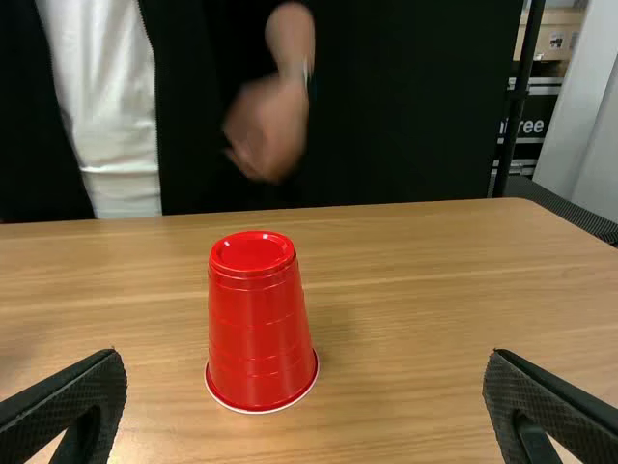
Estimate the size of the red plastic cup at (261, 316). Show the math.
Physical size ~ 13.7 cm
Edges: (261, 231), (261, 413)
Size in the image = 413 - 231 = 182 px
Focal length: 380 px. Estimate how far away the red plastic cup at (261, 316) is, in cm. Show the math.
Distance = focal length * physical size / size in the image = 380 * 13.7 / 182 = 28.6 cm
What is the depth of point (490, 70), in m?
0.812
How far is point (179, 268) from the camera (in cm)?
47.0
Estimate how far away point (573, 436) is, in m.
0.064
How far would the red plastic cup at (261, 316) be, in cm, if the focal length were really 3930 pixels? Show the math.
Distance = focal length * physical size / size in the image = 3930 * 13.7 / 182 = 295.8 cm
